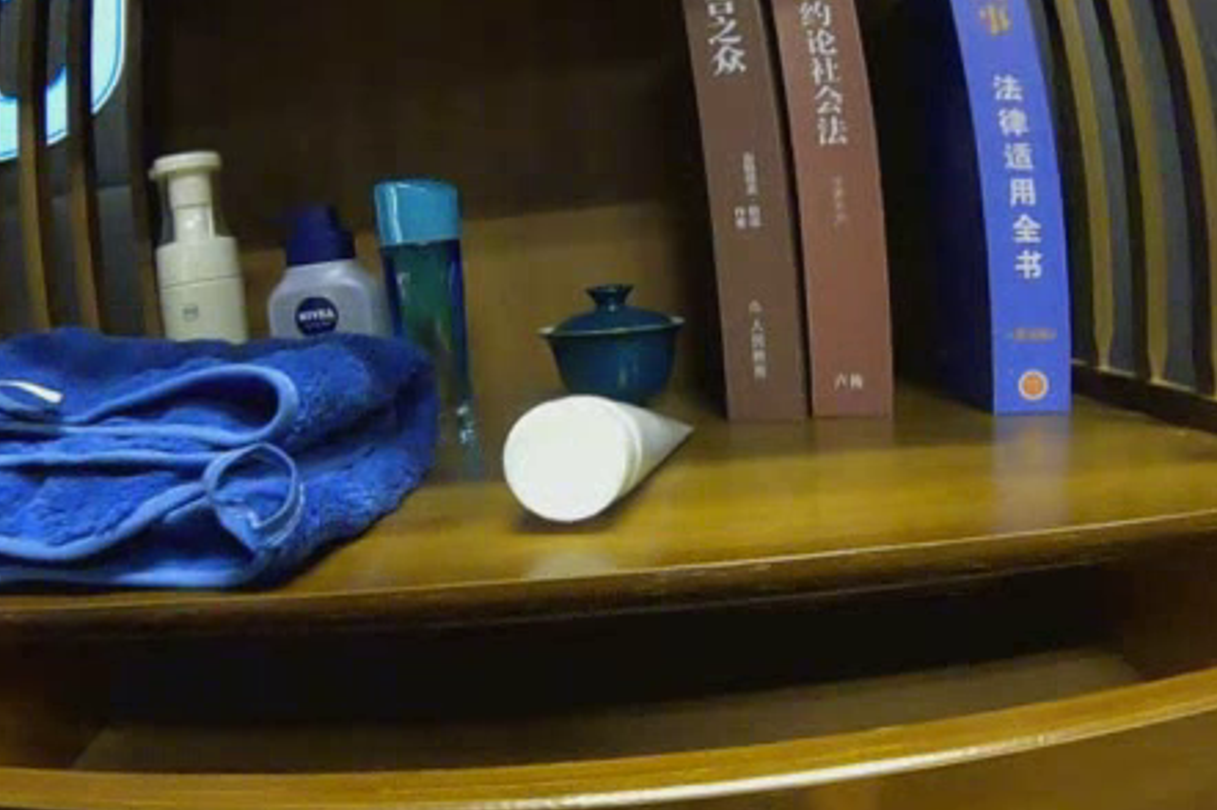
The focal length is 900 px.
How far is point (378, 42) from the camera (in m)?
0.482
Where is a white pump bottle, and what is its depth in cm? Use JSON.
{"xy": [196, 252], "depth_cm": 40.2}
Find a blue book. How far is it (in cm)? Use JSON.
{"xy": [1000, 174], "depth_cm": 33.6}
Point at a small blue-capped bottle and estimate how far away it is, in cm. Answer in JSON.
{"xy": [320, 279], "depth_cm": 42.7}
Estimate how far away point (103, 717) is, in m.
0.365
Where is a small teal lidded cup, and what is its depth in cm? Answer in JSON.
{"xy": [612, 340], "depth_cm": 42.2}
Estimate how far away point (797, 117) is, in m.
0.352
